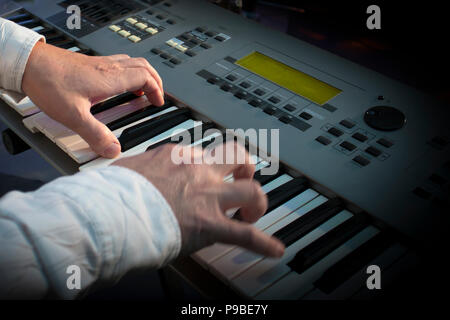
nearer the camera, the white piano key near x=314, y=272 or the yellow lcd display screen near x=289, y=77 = white piano key
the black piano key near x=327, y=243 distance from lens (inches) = 25.1
